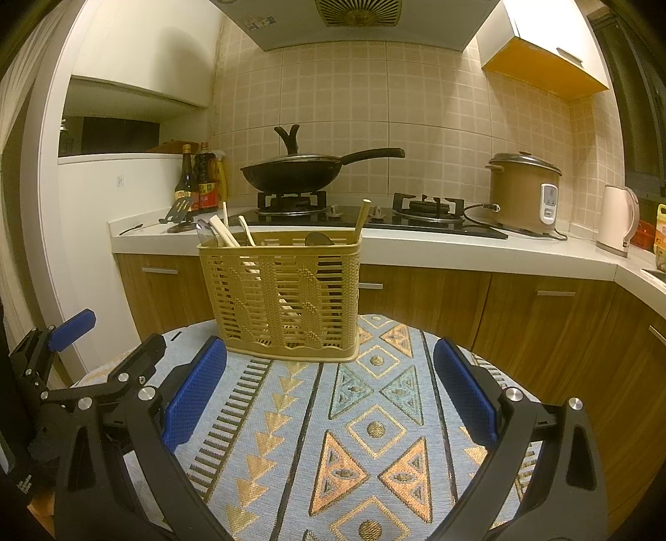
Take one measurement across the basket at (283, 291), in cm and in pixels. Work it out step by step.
Physical size ≈ 16.0 cm
Edges: (279, 232), (279, 358)
Apparent size = 358 - 232 = 126 px
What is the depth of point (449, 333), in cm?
50.6
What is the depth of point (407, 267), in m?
0.463
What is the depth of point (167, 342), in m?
0.323
